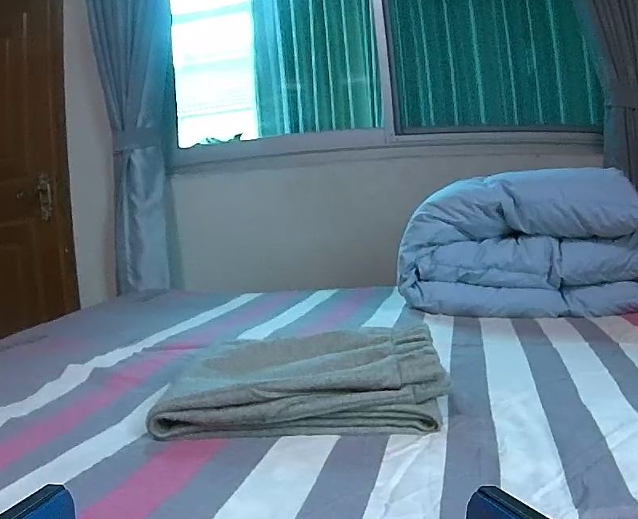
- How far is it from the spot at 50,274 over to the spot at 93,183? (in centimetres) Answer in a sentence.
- I'd say 40cm.
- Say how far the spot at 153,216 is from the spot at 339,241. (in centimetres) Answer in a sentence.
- The distance is about 63cm.
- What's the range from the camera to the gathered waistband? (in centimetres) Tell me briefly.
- Maybe 57cm.
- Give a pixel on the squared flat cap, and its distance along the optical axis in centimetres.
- I can't spot any squared flat cap.
